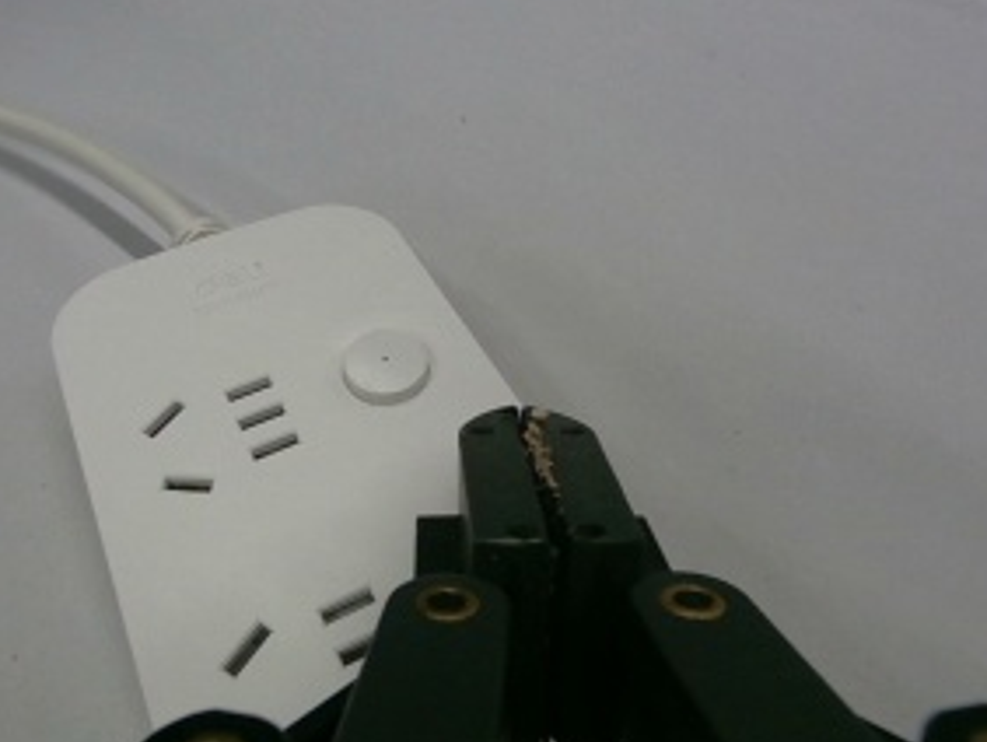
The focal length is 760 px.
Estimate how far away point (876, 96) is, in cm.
23.3
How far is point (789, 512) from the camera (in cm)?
14.8
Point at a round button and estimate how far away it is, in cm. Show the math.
Location: (386, 358)
Edge pixels: (344, 367), (428, 367)
Size in pixels = 428 - 344 = 84 px
Actual size ≈ 1.4 cm
Depth = focal length × actual size / size in pixels = 760 × 1.4 / 84 = 12.7 cm
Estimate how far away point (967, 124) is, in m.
0.22
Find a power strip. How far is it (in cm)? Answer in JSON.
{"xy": [278, 372], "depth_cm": 12.8}
